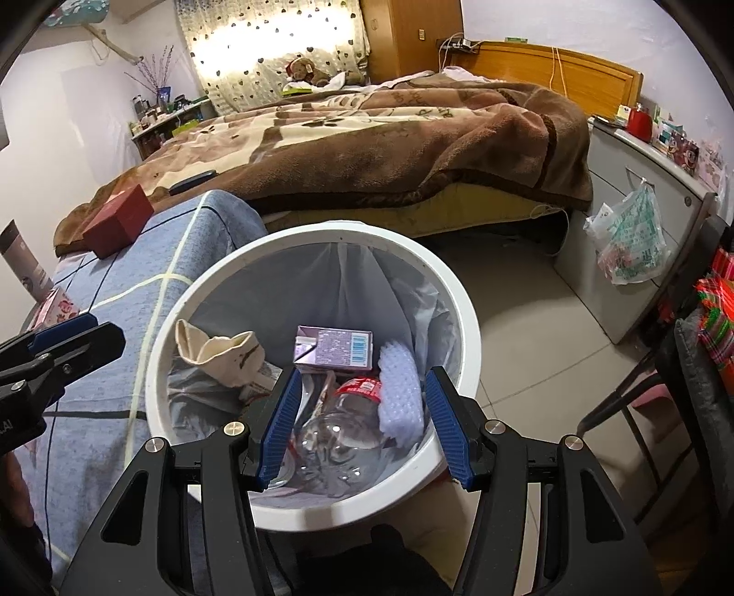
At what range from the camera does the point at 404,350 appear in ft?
0.845

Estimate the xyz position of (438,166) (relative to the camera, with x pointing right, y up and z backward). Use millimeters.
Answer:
(174, 306, -556)

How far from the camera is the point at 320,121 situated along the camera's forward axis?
0.771 m

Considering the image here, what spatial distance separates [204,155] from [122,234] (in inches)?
25.43

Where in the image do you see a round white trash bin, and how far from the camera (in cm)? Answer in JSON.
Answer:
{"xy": [464, 317], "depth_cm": 16.8}

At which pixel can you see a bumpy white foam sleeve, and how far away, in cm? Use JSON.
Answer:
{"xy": [399, 394], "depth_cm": 20.6}

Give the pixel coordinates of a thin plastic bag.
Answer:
(633, 239)

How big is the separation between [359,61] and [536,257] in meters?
2.268

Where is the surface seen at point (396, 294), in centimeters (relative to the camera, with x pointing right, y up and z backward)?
(3.3, 0.9, -25.4)

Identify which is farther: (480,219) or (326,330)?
(480,219)

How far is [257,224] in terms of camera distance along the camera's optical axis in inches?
19.30

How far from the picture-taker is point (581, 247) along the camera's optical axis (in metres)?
0.673

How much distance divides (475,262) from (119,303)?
38.52 inches

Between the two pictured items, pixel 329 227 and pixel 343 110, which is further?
pixel 343 110

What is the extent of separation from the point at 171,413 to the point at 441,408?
18.1 centimetres

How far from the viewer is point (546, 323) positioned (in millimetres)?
729

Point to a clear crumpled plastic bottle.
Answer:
(340, 440)

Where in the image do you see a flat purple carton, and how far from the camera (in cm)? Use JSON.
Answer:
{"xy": [333, 349], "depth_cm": 25.4}

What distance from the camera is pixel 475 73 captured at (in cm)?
117.7

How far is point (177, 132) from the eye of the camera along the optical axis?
167.8 centimetres

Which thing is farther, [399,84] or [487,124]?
[399,84]

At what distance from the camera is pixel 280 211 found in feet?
1.874
